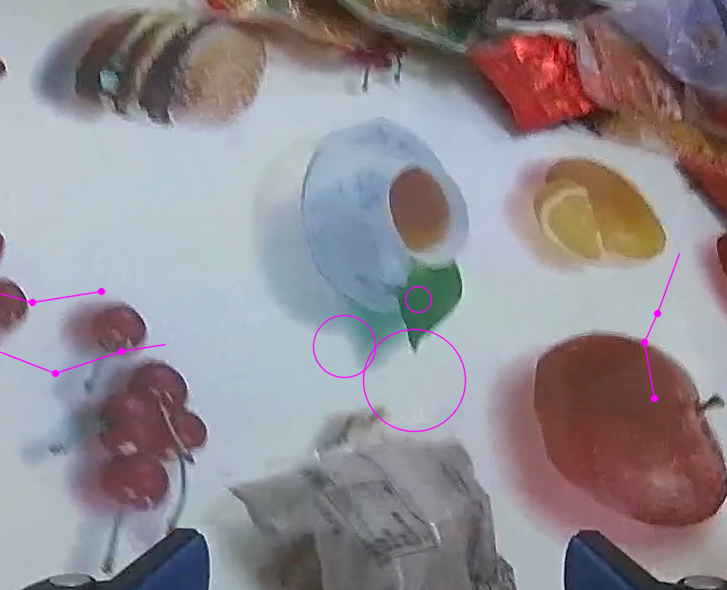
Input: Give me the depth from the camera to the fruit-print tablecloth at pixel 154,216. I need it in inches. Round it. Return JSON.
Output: {"value_in": 10}
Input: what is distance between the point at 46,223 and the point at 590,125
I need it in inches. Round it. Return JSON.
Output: {"value_in": 11}
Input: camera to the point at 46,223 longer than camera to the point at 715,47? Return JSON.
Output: {"value": false}
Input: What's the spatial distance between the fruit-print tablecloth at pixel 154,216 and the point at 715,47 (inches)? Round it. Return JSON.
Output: {"value_in": 13}
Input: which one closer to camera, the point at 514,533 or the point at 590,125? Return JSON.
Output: {"value": "point at 514,533"}
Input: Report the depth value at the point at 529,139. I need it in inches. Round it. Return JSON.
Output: {"value_in": 14}
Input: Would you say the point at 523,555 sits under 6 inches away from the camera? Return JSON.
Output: {"value": false}
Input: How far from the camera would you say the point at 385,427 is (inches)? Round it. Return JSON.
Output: {"value_in": 9}
